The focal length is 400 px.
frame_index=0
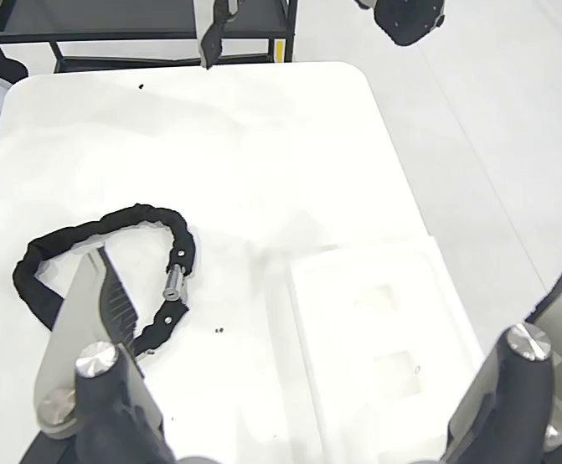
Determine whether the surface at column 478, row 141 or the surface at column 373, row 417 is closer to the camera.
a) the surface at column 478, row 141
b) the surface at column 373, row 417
b
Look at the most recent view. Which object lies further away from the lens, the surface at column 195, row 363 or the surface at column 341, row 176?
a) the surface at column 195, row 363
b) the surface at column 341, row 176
b
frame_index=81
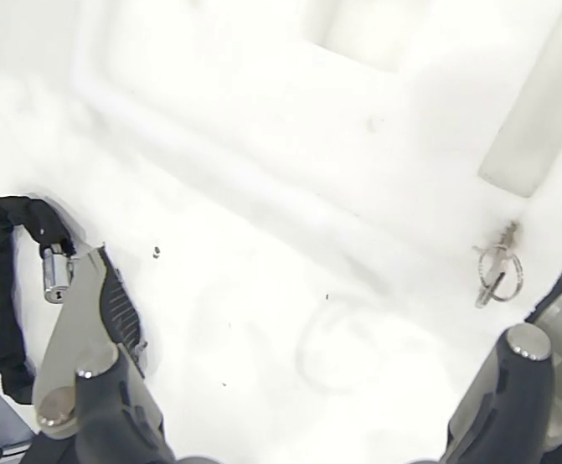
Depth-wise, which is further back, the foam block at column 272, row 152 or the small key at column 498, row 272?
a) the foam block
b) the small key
a
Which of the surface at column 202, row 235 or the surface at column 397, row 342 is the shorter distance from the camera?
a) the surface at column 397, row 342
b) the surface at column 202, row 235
a
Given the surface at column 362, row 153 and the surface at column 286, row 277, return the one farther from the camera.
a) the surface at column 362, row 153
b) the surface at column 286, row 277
b
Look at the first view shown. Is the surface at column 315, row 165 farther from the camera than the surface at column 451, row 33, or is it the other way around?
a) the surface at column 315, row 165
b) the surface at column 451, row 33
b
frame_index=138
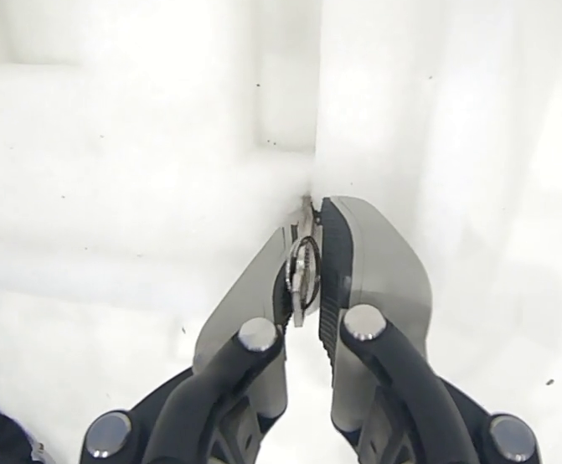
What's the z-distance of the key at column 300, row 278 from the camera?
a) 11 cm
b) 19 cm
a
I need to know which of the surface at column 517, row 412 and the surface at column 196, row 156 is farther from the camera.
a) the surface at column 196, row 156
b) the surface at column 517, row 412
b
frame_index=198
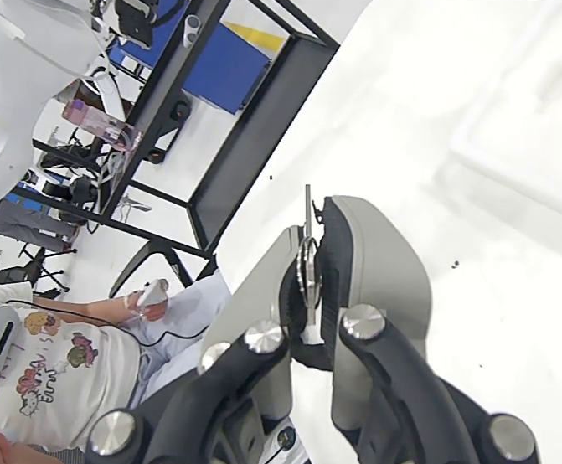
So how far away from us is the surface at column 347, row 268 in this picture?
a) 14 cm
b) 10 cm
b
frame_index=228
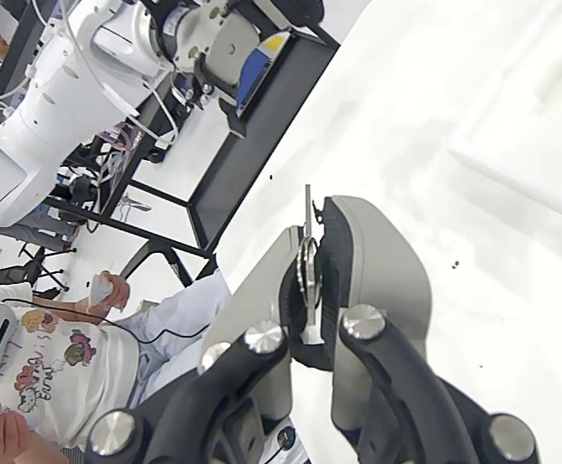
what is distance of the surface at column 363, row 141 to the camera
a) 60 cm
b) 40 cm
a
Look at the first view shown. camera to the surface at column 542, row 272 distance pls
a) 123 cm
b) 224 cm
a
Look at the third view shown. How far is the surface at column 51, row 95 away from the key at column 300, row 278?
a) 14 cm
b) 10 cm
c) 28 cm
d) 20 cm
b
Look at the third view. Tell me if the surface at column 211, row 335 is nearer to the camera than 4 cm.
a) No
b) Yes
a
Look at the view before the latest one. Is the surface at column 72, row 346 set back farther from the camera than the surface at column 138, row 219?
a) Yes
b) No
b
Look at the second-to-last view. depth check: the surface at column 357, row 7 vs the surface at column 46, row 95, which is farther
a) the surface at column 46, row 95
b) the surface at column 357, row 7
b
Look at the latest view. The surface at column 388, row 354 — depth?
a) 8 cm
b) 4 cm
a
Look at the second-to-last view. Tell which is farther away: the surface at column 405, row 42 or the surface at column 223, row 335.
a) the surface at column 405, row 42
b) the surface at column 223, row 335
a
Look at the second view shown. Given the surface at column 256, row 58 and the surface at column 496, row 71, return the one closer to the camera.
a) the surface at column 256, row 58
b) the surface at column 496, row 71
b
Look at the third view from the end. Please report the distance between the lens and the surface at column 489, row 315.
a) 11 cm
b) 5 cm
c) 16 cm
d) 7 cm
c
